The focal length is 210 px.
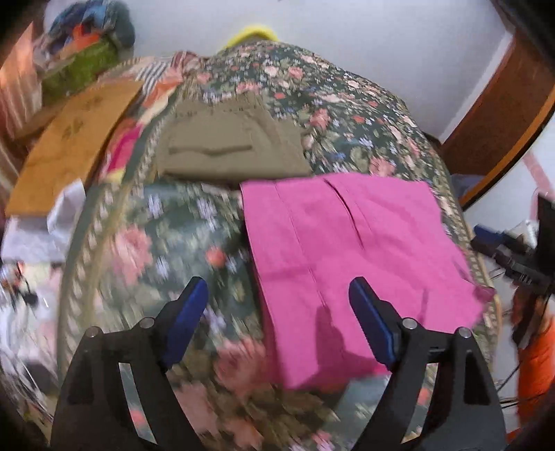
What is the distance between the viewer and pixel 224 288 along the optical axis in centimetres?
20.2

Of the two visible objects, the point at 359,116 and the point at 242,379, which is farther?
the point at 359,116

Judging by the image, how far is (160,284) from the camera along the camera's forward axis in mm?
173

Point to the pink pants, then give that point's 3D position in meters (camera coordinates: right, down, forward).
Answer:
(347, 243), at (0.062, 0.017, 0.186)

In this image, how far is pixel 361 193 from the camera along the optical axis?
0.736 ft

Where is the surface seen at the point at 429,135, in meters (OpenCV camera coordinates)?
(1.698, -0.997, 1.790)

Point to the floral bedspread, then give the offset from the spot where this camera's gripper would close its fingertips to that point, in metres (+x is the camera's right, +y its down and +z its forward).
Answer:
(166, 243), offset (-0.111, -0.016, 0.060)

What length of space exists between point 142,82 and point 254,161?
59.6cm

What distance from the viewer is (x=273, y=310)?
0.149 metres

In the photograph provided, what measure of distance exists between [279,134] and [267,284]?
0.239m

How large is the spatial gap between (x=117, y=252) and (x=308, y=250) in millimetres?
186

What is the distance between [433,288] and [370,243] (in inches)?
3.51

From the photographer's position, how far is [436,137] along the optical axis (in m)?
1.816

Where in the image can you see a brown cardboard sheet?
[73,145]

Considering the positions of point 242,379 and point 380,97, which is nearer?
point 242,379

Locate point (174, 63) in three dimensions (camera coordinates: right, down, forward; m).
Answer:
(-0.431, -0.664, 0.613)

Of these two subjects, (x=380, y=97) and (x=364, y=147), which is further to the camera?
(x=380, y=97)

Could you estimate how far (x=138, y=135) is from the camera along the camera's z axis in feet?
1.012

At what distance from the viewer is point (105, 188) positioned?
0.626 ft

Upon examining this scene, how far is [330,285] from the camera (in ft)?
0.529
